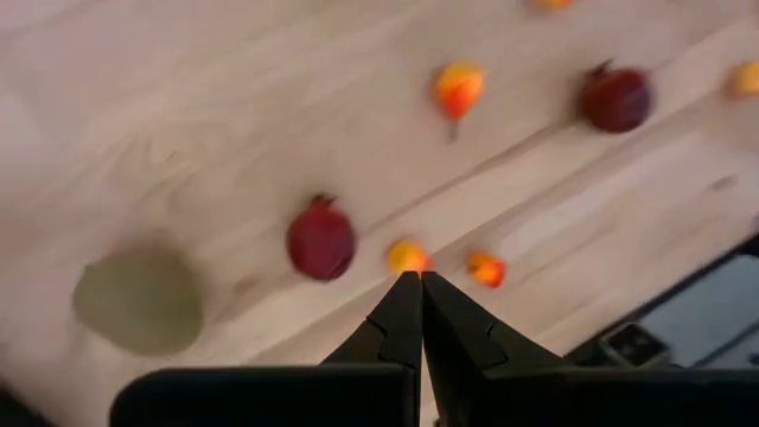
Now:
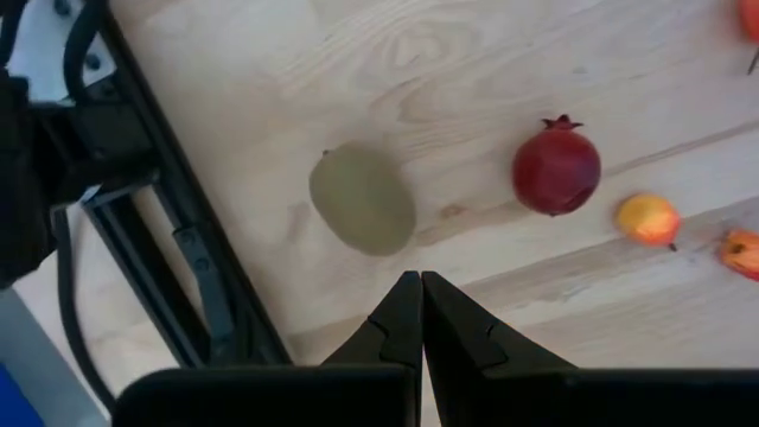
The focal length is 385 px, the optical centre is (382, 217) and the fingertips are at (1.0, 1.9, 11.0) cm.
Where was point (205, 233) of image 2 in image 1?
out of view
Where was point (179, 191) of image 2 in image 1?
out of view
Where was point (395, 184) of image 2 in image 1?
[180, 275]
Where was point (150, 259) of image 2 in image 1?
out of view
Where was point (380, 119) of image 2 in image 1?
[148, 215]
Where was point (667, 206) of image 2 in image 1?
[417, 249]
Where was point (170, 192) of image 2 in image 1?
out of view
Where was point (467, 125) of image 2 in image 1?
[242, 207]
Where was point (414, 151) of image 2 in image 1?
[196, 238]
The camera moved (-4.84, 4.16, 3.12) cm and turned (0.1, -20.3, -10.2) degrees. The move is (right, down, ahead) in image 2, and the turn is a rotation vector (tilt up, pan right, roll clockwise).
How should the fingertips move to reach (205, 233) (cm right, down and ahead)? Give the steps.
Match in image 1: out of view, so can't triangulate
Depth by eye ≈ 24.9 cm
Right of the camera = (x - centre x) · depth / focal length = (205 - 382) · 24.9 / 385 = -11.4 cm
Down from the camera = (y - centre y) · depth / focal length = (233 - 217) · 24.9 / 385 = 1.0 cm
From the fingertips = (right, down, depth) - fingertips = (-11.4, 1.0, 24.9) - (1.0, 1.9, 11.0) = (-12.4, -0.9, 13.9) cm
Is that point where the fingertips would close? no
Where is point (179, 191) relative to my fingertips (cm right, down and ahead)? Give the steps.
Match in image 1: out of view, so can't triangulate
Depth by eye ≈ 23.9 cm
Right of the camera = (x - centre x) · depth / focal length = (179 - 382) · 23.9 / 385 = -12.6 cm
Down from the camera = (y - centre y) · depth / focal length = (191 - 217) · 23.9 / 385 = -1.6 cm
From the fingertips = (right, down, depth) - fingertips = (-12.6, -1.6, 23.9) - (1.0, 1.9, 11.0) = (-13.6, -3.5, 12.9) cm
Is that point where the fingertips would close? no
